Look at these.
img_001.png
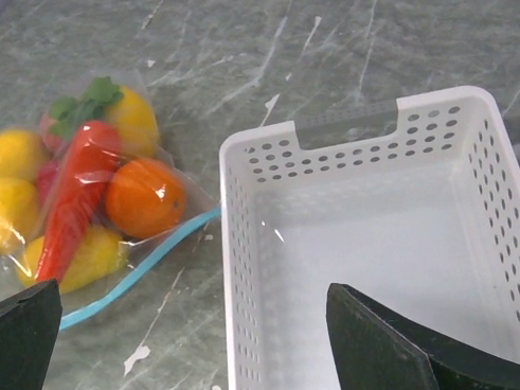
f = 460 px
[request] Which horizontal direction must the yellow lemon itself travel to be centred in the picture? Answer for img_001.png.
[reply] Right.
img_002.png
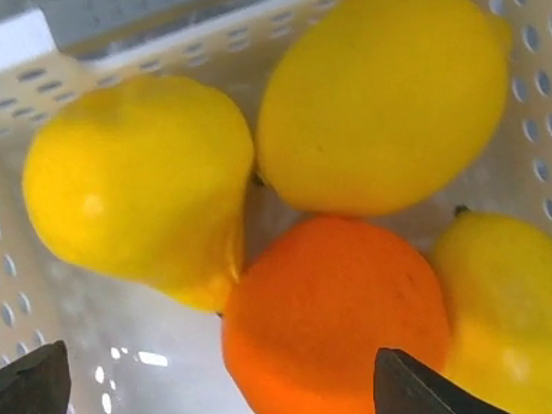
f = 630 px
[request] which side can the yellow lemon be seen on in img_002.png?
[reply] Left.
